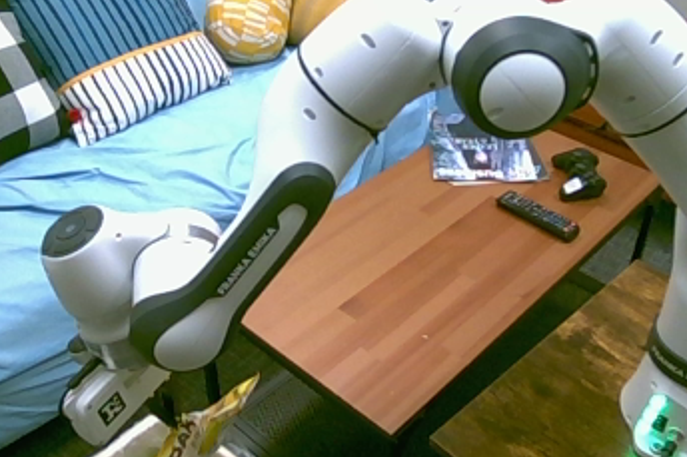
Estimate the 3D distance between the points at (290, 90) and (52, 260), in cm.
29.1
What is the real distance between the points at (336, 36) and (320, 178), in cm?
12.6
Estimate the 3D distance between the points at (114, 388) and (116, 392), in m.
0.010
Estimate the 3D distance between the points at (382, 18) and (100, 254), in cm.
35.4
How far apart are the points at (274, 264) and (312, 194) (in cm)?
7.8
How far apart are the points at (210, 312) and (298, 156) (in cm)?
16.8
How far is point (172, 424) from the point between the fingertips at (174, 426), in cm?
2.3
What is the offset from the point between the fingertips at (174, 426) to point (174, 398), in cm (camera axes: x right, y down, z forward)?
0.7, -4.4, -3.3
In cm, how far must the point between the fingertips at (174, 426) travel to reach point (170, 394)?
6.6
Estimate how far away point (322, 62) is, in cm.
70.3
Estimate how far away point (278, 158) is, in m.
0.711
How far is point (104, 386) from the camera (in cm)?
86.1
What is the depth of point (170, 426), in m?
0.988
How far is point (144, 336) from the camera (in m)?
0.743
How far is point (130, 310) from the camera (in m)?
0.826
